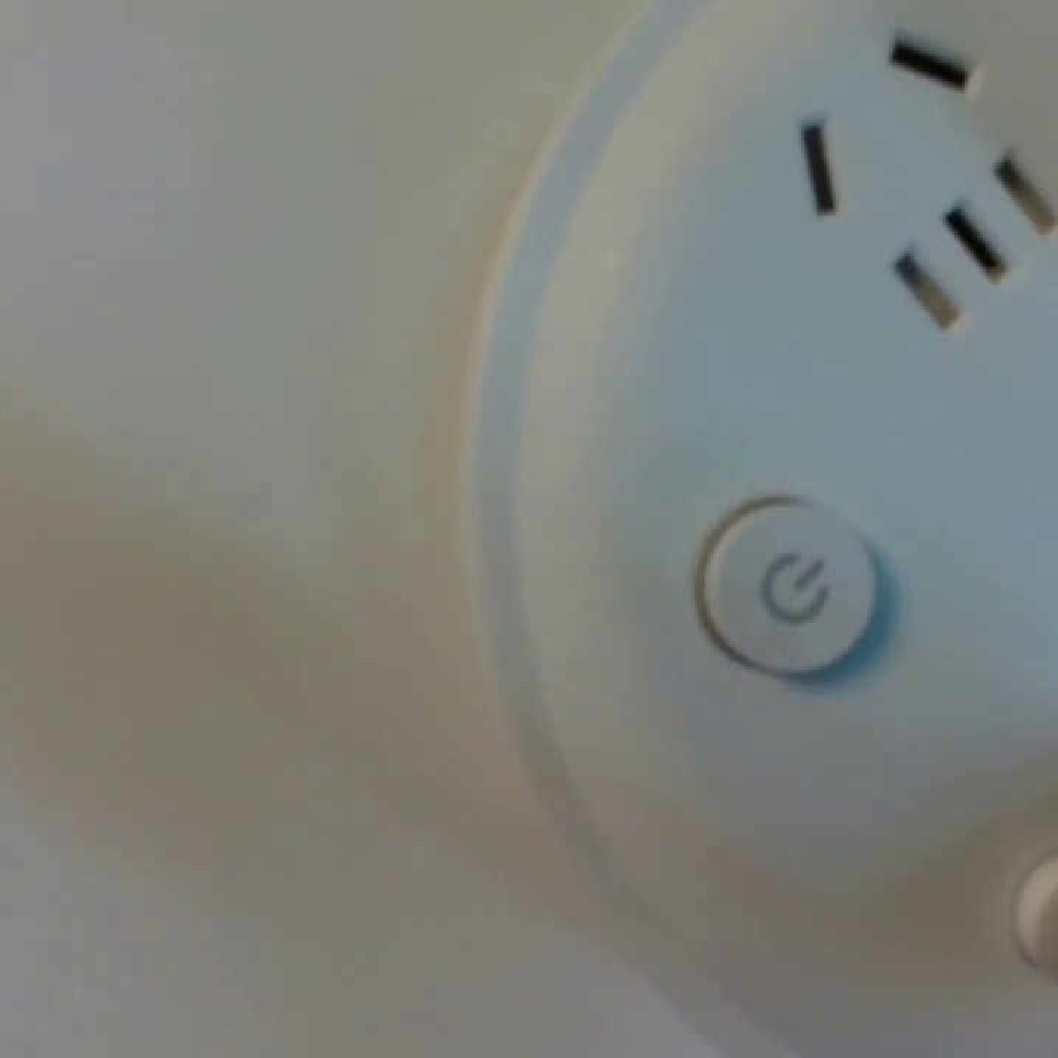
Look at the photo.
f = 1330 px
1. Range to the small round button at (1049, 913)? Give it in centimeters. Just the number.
11.9
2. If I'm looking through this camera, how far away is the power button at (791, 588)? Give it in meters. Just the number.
0.112
